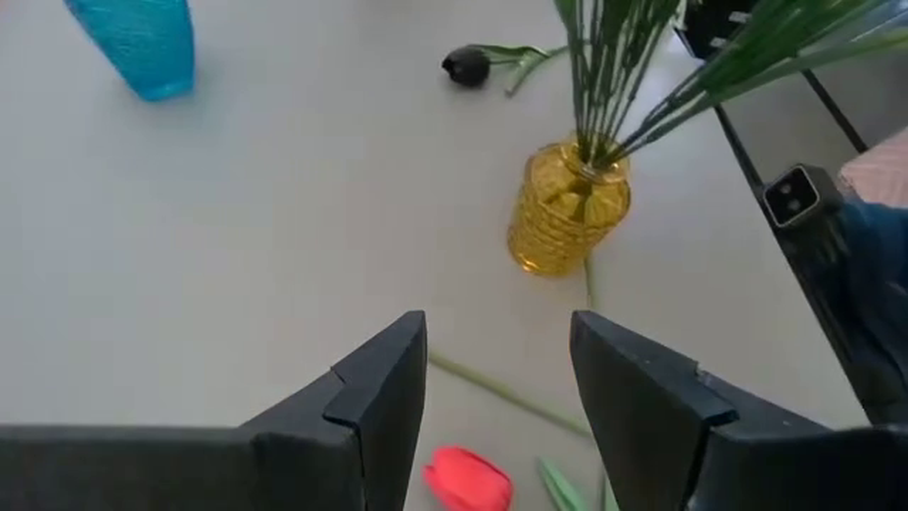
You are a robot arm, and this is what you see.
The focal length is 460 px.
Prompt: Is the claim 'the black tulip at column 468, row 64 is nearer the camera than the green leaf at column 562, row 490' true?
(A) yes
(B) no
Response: B

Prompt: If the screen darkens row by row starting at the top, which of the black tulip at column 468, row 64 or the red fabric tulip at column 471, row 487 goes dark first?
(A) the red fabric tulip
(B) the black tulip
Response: B

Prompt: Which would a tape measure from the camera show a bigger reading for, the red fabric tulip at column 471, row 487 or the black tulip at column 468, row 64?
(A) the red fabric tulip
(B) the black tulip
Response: B

